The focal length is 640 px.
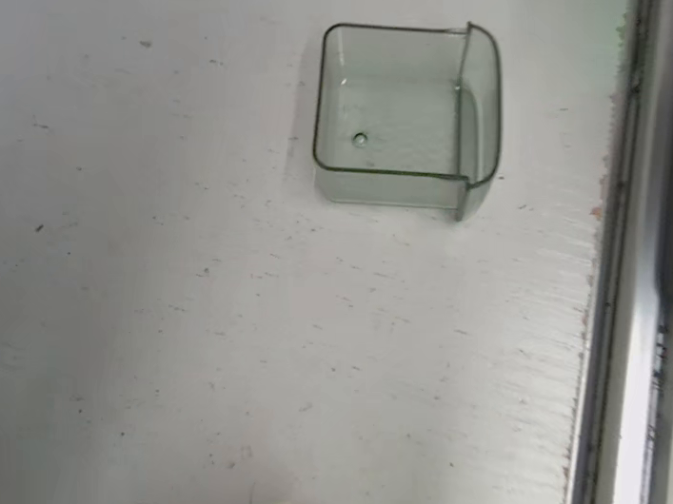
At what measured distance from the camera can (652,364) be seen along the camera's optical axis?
20.2cm

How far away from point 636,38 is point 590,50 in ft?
0.066

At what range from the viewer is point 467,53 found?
226mm

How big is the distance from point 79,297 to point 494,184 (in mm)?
141

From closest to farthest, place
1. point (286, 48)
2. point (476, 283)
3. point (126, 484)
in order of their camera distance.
point (126, 484)
point (476, 283)
point (286, 48)

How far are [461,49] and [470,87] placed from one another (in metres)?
0.013

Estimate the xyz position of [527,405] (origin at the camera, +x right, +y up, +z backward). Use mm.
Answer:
(60, -45, -201)

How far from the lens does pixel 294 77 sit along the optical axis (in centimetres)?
22.8

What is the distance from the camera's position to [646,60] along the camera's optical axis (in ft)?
0.759

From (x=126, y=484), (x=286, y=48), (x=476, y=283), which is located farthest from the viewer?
(x=286, y=48)

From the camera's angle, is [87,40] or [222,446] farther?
[87,40]

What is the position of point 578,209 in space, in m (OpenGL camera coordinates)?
(0.085, 0.014, -0.219)

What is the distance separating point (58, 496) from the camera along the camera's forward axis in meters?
0.188

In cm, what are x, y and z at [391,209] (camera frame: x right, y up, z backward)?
(2.0, 1.4, -21.6)

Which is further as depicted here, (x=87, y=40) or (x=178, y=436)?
(x=87, y=40)

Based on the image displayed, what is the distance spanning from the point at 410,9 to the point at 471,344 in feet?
0.390

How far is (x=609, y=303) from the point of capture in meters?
0.210

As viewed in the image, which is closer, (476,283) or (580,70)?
(476,283)

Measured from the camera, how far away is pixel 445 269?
0.692 ft

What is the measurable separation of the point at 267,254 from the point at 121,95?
7.6 cm

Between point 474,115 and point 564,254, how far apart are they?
0.179 ft

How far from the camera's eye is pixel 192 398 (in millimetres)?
197

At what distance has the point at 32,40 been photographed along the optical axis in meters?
0.228
